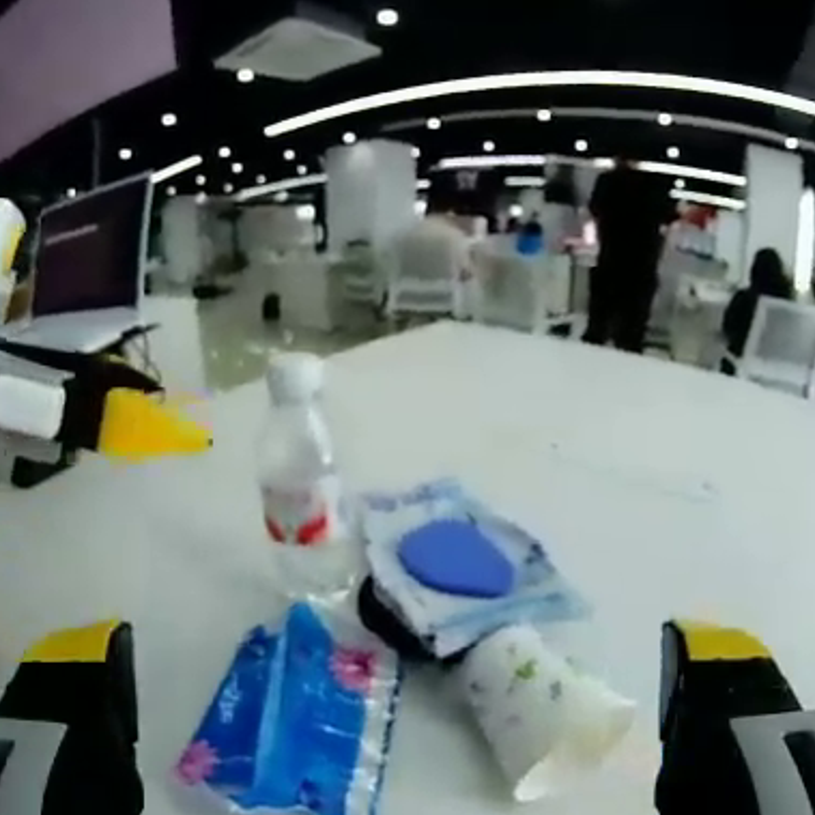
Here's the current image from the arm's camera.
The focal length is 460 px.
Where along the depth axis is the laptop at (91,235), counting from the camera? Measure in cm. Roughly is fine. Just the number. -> 60
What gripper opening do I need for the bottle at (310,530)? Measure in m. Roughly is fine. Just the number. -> 0.05
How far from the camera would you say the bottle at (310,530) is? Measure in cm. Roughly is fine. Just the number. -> 27
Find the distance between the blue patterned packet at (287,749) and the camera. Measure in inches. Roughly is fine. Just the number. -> 7
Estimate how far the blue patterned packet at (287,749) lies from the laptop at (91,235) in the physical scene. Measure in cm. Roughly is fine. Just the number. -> 79
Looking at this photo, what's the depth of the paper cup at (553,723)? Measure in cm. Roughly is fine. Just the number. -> 16
